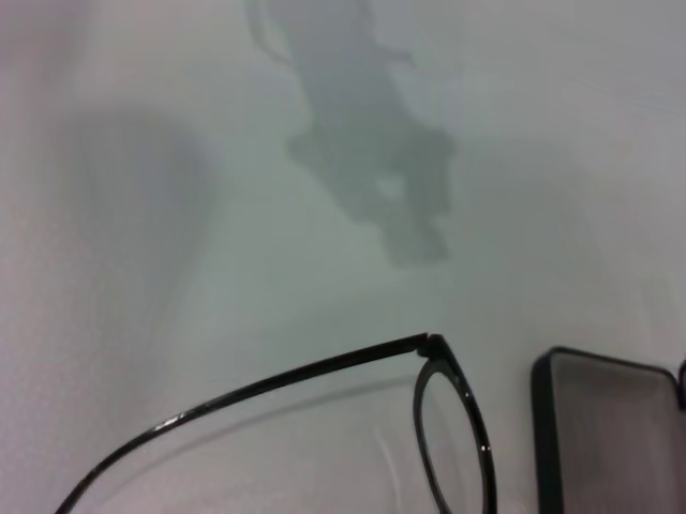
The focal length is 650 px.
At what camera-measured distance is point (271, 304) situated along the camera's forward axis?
0.813ft

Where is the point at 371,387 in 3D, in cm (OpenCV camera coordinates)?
(0.8, 4.8, 24.5)

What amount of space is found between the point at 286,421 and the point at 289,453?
0.036ft

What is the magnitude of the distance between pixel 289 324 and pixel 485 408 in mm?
83

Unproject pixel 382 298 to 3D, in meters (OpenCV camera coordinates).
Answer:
(0.013, 0.016, 0.262)

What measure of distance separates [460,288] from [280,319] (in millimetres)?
80

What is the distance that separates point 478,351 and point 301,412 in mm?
79

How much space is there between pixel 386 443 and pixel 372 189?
110 millimetres

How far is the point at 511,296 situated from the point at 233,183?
12.8 centimetres

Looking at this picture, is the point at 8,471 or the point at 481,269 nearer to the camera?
the point at 8,471

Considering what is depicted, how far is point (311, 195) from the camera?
0.905ft

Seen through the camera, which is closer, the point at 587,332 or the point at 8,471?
the point at 8,471

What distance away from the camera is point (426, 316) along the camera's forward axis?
0.870 feet

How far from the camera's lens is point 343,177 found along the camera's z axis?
0.285m

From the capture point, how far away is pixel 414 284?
10.63 inches

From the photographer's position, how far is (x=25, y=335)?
211 mm

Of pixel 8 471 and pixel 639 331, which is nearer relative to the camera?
pixel 8 471

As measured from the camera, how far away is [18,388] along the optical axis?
0.203m

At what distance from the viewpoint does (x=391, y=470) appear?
234mm

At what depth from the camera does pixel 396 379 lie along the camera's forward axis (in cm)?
24.9

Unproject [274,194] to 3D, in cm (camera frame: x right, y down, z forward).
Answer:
(-3.1, -2.7, 27.1)
